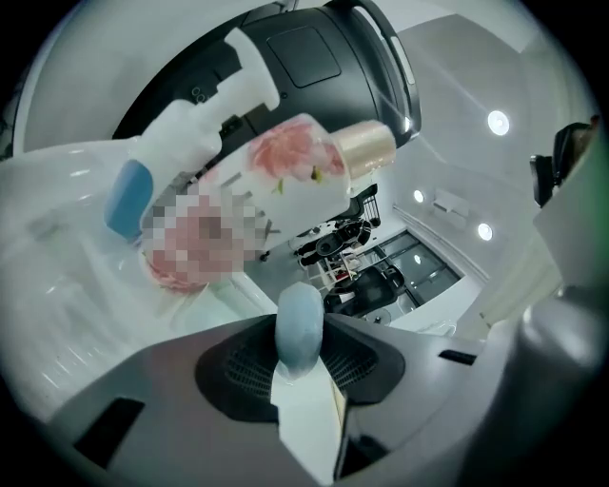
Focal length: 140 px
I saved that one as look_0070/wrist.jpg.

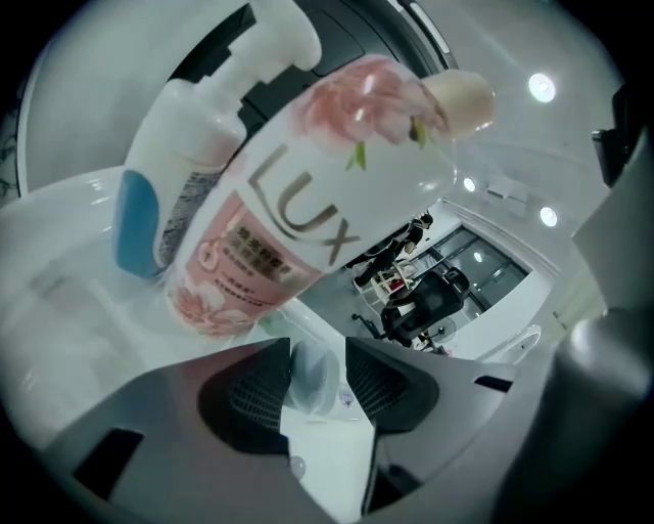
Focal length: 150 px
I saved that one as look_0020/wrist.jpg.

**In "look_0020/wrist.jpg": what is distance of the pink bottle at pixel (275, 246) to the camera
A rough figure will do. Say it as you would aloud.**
five centimetres

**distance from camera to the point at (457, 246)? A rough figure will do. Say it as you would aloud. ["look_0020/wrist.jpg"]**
four hundred fifty-two centimetres

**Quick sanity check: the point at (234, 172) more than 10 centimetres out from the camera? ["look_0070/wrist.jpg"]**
no

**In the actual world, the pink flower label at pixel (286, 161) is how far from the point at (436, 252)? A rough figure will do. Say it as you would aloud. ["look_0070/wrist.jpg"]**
six hundred sixty-three centimetres

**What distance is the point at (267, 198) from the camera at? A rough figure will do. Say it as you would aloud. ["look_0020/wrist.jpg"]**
four centimetres

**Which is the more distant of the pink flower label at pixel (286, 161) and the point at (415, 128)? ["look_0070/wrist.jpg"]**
the point at (415, 128)

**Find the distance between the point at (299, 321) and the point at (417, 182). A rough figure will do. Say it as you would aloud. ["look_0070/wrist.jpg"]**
six hundred ninety centimetres

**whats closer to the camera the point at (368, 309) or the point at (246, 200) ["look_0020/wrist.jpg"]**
the point at (246, 200)

